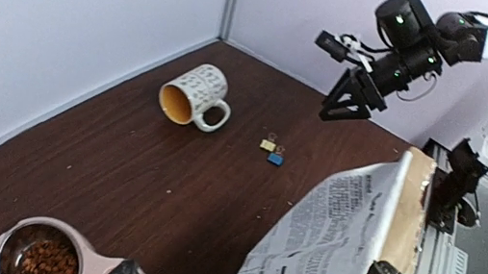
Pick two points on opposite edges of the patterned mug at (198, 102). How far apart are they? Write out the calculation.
True size ≈ 13.5 cm
Edge pixels: (168, 117), (227, 88)
Size in the image = √((227 - 168)² + (117 - 88)²) = 66 px
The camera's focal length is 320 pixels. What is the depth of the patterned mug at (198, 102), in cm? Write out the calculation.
Depth = focal length × true size / size in the image = 320 × 13.5 / 66 = 65.5 cm
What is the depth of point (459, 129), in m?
0.753
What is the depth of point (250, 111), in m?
0.729
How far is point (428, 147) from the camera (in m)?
0.825
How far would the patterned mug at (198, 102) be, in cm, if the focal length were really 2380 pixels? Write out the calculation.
Depth = focal length × true size / size in the image = 2380 × 13.5 / 66 = 486.8 cm
